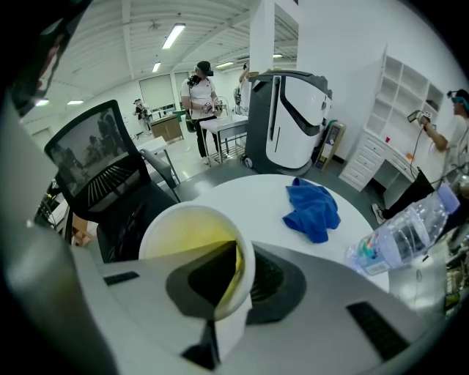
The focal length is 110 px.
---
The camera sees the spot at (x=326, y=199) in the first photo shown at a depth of 0.17 meters.
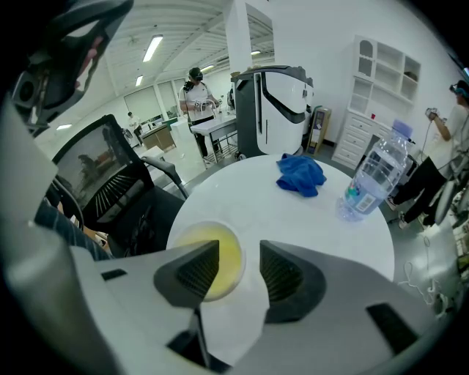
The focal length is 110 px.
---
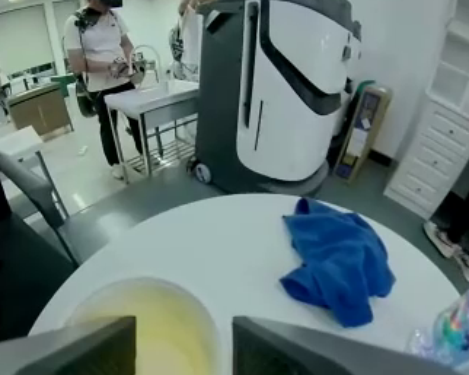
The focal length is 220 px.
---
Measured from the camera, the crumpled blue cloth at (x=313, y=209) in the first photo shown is 0.17 meters away.
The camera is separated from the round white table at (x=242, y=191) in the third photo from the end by 0.26 meters.
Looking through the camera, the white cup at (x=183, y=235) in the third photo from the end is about 0.11 meters away.
